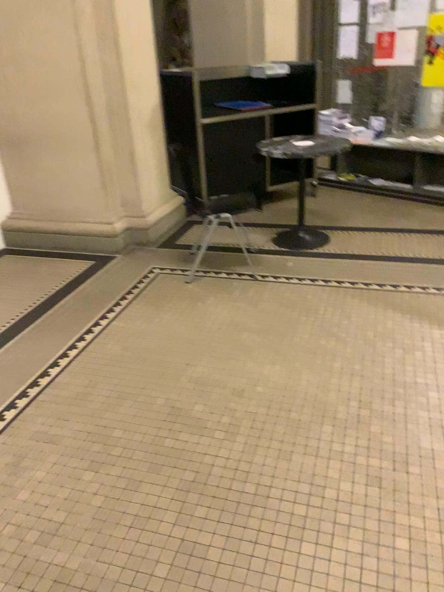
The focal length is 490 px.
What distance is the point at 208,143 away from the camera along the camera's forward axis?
401 centimetres

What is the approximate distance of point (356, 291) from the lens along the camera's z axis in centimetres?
299

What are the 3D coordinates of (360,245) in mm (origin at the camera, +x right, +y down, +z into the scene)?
(1040, -330, 3650)

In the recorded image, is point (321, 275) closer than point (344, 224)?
Yes

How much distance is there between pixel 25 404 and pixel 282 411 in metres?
1.12

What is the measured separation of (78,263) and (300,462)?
244 centimetres

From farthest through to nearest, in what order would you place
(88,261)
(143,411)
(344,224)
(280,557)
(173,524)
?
(344,224), (88,261), (143,411), (173,524), (280,557)

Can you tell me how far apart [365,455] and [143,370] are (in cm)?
109

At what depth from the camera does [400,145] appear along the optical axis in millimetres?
4684

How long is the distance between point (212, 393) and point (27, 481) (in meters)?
0.81

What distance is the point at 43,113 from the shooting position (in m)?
3.52

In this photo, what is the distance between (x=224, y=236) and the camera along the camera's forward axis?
3957 mm

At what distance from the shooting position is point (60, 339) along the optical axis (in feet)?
8.63

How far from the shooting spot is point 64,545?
1522mm

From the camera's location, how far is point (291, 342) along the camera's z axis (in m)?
2.52

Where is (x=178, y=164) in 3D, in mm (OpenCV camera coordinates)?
(-415, -1211, 4738)

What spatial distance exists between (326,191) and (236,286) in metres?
2.29

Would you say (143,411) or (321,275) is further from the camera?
(321,275)

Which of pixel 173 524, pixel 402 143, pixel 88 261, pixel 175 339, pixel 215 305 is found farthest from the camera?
pixel 402 143

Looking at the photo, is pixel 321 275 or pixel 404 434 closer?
pixel 404 434

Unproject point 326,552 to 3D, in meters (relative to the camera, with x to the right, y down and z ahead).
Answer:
(0.31, 0.78, 1.45)

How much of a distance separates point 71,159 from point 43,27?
86cm

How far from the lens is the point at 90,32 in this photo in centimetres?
327
